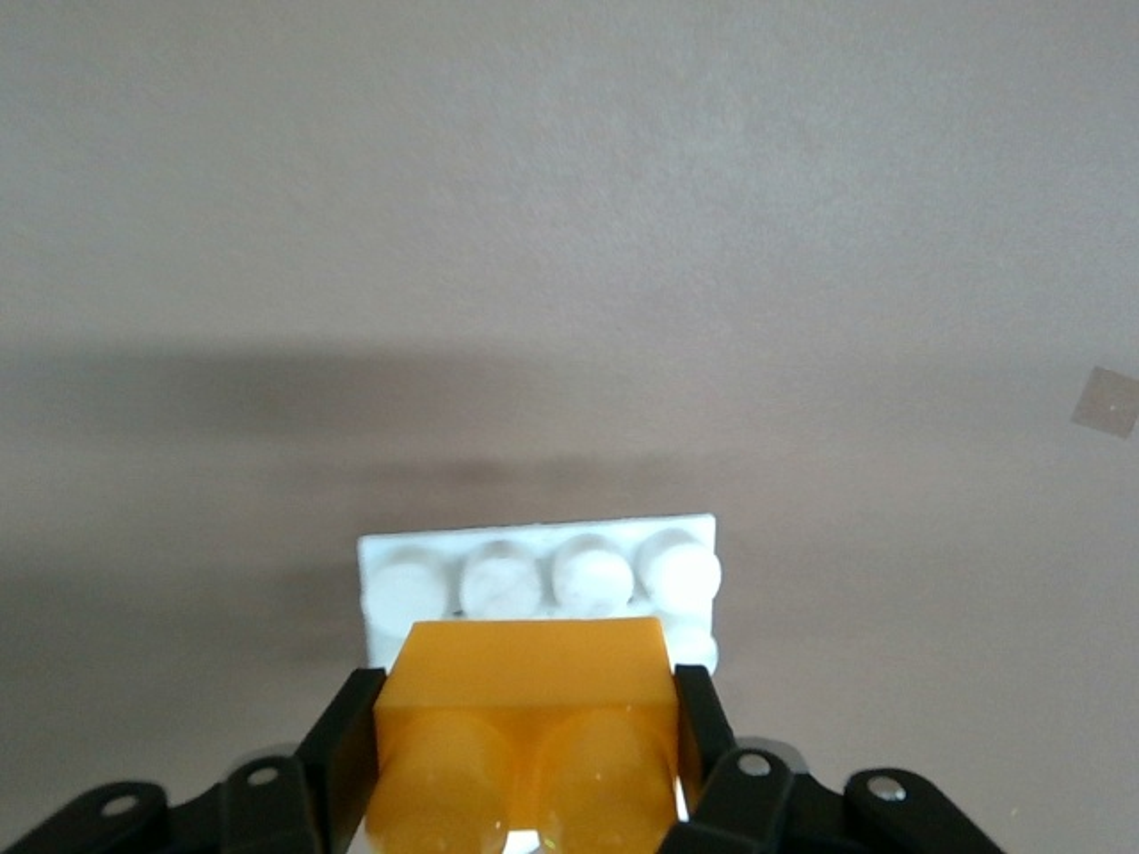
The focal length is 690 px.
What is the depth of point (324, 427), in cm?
23.1
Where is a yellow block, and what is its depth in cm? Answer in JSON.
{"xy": [536, 721], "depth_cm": 13.9}
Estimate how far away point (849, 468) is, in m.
0.262
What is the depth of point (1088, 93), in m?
0.242
